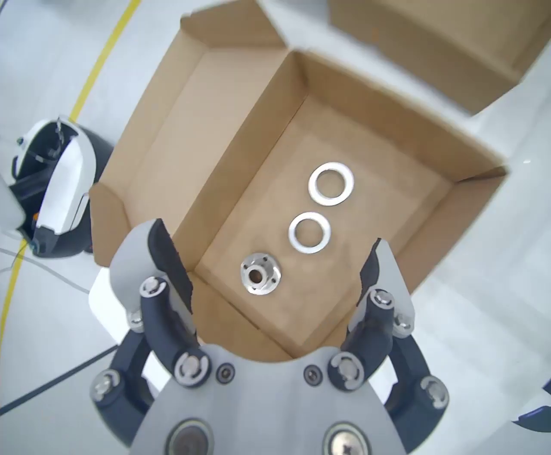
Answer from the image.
**Question:** The washer at (309, 232) or the spot at (87, 83): which one is nearer the camera?
[A] the spot at (87, 83) [B] the washer at (309, 232)
**Answer:** [B]

**Question:** If you measured from the camera, how much farther would the spot at (294, 34) be than the spot at (424, 75)?
[A] 0.083m [B] 0.050m
**Answer:** [B]

**Question:** Is the separation between the spot at (363, 10) and the camera under 0.12m?
[A] No [B] Yes
**Answer:** [A]

**Question:** Which one is farther, camera-wise: the spot at (182, 285) or the flanged hub at (259, 275)?
[A] the flanged hub at (259, 275) [B] the spot at (182, 285)
**Answer:** [A]

**Question:** distance camera the spot at (246, 327)
[A] 0.169m [B] 0.109m [C] 0.070m [D] 0.264m
**Answer:** [D]

**Question:** Estimate the camera's range to the spot at (368, 74).
[A] 0.501m [B] 0.239m [C] 0.114m
**Answer:** [B]

**Question:** How far from the flanged hub at (259, 275) is the washer at (309, 232)?
[A] 0.168m [B] 0.084m
**Answer:** [B]

